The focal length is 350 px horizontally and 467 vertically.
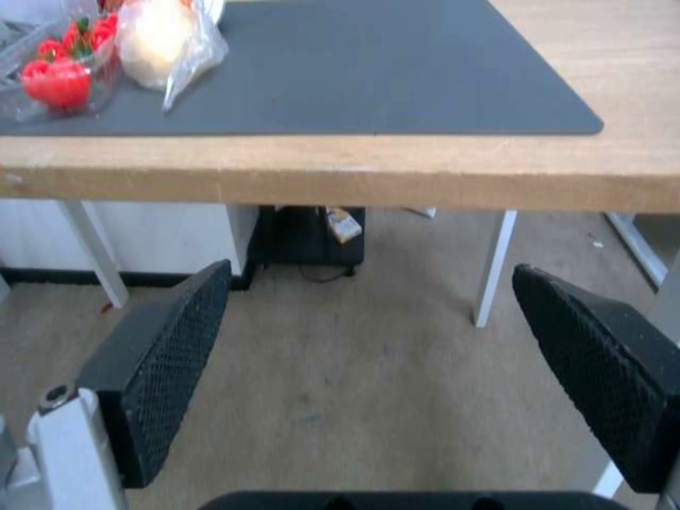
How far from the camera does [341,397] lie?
93.9 cm

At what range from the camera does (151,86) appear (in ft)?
1.001

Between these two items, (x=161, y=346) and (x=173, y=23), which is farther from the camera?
(x=173, y=23)

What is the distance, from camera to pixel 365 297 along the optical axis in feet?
3.810

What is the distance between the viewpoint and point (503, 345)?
1022mm

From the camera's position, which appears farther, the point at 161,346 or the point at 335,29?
the point at 335,29

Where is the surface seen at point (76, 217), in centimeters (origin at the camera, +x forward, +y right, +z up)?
(100.4, -77.6, 9.0)

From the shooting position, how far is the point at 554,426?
856 millimetres

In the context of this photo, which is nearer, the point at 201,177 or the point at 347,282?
the point at 201,177

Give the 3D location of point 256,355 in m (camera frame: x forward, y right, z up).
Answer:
(1.036, -0.255, -0.221)

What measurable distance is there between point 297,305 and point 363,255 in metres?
0.259

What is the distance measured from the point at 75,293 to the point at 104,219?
0.300 metres

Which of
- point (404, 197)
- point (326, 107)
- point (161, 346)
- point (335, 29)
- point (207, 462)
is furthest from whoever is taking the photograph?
point (207, 462)

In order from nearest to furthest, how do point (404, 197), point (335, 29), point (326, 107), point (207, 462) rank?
point (404, 197), point (326, 107), point (335, 29), point (207, 462)

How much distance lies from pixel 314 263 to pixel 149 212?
54.2cm

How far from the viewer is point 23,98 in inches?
10.65

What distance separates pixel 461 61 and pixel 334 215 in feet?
3.220

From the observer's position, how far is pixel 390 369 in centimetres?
98.7

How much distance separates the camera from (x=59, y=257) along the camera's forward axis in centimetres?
121.9

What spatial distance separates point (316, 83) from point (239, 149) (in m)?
0.102

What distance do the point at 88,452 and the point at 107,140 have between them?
256mm

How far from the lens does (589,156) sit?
7.80 inches

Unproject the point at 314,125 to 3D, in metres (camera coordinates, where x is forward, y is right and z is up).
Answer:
(0.247, -0.019, 0.071)
